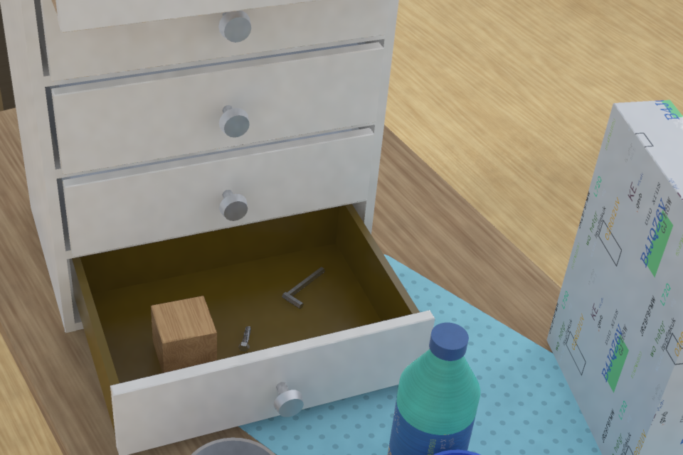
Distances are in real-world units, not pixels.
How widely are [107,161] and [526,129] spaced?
1733 millimetres

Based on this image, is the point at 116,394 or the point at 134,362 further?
the point at 134,362

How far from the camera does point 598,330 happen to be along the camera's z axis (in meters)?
1.000

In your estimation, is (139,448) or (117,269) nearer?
(139,448)

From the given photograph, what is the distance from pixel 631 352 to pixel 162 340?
429 millimetres

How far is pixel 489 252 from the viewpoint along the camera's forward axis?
1.232 meters

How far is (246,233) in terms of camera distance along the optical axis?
3.746ft

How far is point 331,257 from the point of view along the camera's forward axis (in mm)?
1184

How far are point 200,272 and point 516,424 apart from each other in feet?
1.220

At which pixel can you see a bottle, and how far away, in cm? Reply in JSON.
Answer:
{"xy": [436, 397], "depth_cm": 85.0}

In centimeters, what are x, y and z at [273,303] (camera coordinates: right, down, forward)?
(-7.2, 8.0, 112.2)

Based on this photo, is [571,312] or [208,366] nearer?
[208,366]

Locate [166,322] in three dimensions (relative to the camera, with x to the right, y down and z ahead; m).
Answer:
(-0.167, 0.091, 1.016)

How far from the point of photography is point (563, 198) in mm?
2351

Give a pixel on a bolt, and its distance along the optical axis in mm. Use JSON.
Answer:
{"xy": [245, 339], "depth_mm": 1069}

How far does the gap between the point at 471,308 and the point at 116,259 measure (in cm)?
38.3

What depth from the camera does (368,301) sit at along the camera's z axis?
44.67 inches

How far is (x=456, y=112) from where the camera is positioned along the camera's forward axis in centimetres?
258.5

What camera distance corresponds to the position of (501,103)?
103.60 inches
